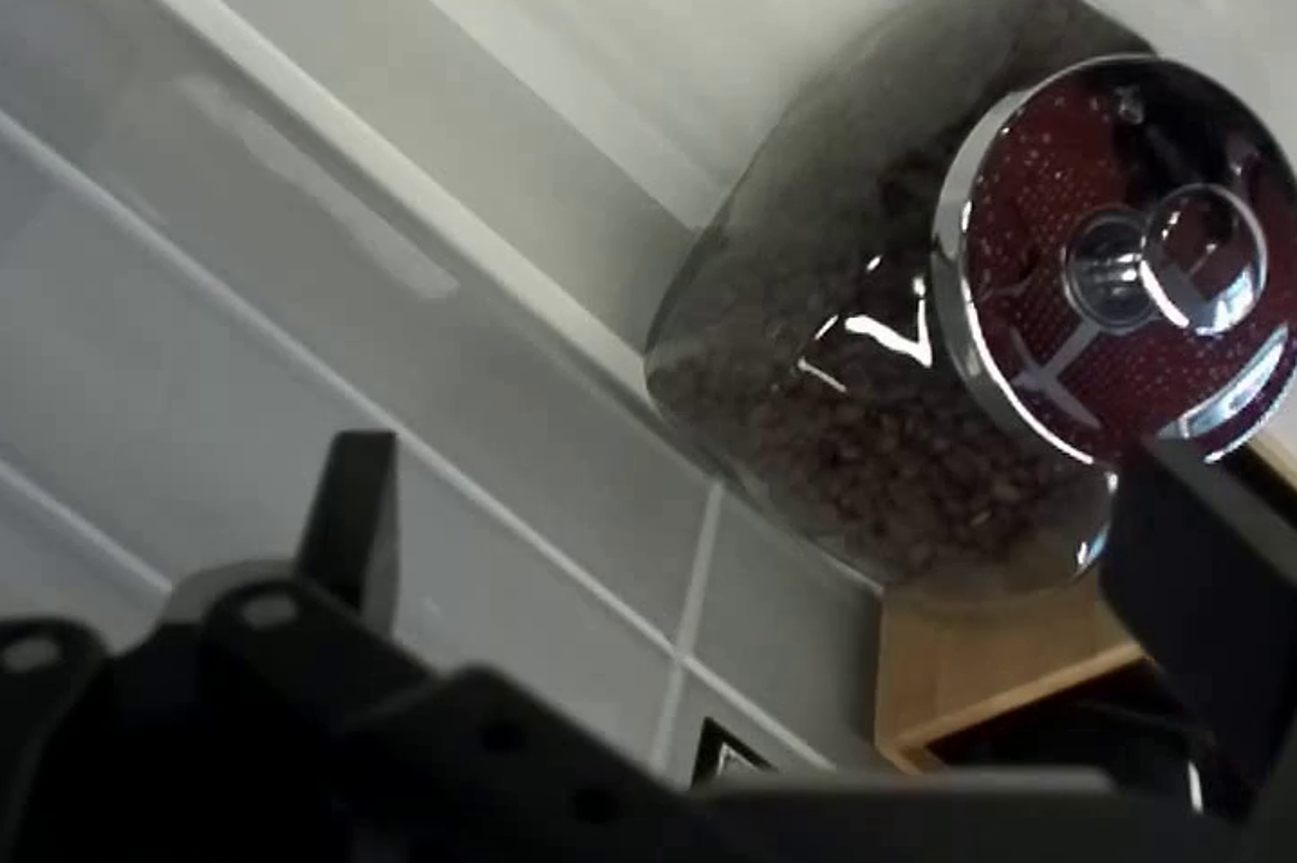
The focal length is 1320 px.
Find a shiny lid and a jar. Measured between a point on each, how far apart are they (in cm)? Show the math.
Shiny lid: at (1128, 244), depth: about 40.3 cm
Jar: at (990, 293), depth: about 39.7 cm
Difference in the image plane: about 4.6 cm
Depth difference = 40.3 - 39.7 = 0.6 cm
Total distance = sqrt(difference in the image plane^2 + depth difference^2) = sqrt(4.6^2 + 0.6^2) = 4.6 cm
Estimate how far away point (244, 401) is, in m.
0.427
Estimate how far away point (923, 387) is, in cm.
44.0
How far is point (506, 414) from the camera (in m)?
0.506
